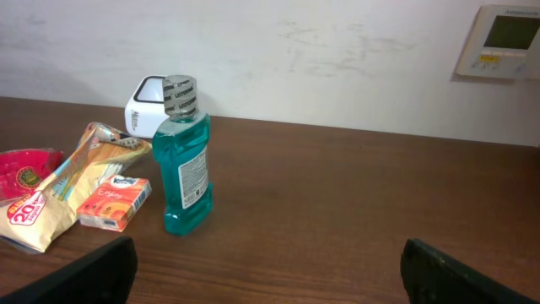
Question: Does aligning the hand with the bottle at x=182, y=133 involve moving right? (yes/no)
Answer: No

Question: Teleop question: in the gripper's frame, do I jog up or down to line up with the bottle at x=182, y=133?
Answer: In the tool frame, the vertical direction toward the bottle at x=182, y=133 is down.

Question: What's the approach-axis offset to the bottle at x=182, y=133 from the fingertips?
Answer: Counting only the direction the gripper points, the bottle at x=182, y=133 is ahead of the jaw tips by 17.3 cm.

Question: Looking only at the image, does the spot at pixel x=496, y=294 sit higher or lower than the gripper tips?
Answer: The spot at pixel x=496, y=294 is lower in the image.

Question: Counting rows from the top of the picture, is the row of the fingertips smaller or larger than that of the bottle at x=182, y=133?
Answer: The row number is larger for the fingertips.

